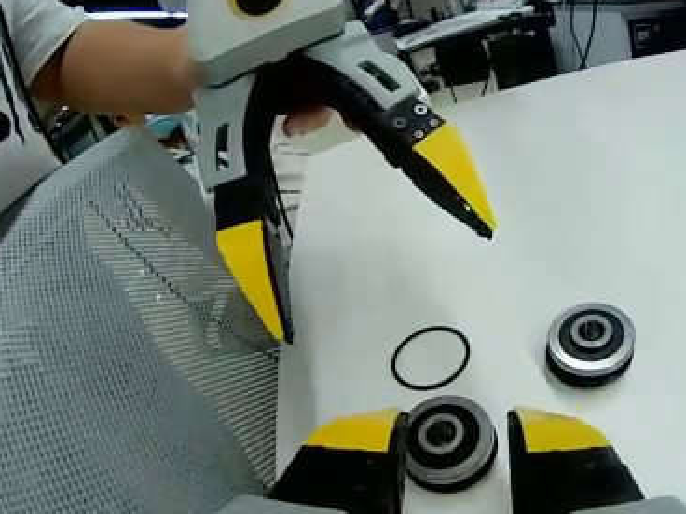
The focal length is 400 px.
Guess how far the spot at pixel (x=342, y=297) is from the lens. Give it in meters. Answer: 0.279 m
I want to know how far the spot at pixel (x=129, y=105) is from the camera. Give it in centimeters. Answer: 28.2 cm
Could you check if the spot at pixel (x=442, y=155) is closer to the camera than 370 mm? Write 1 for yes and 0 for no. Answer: 1
